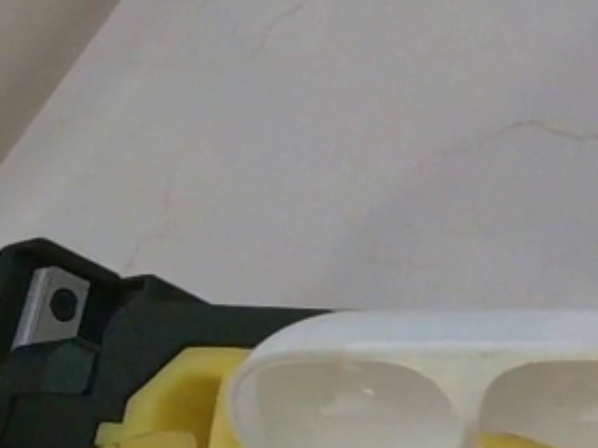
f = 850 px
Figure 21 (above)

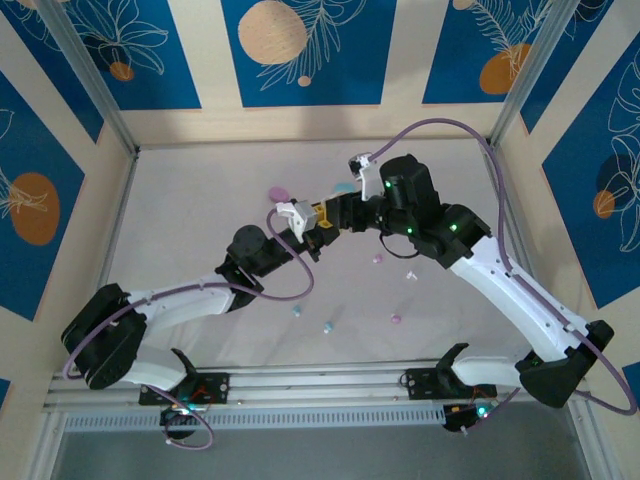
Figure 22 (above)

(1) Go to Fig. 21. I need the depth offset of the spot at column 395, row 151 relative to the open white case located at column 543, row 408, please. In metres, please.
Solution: 0.436
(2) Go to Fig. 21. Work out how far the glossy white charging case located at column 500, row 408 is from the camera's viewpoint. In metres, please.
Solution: 0.091
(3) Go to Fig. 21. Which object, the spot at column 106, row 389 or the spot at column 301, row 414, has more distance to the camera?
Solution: spot at column 106, row 389
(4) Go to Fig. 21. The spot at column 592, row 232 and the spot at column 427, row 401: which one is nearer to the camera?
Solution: spot at column 427, row 401
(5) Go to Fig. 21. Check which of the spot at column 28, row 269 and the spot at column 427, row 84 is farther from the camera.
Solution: spot at column 427, row 84
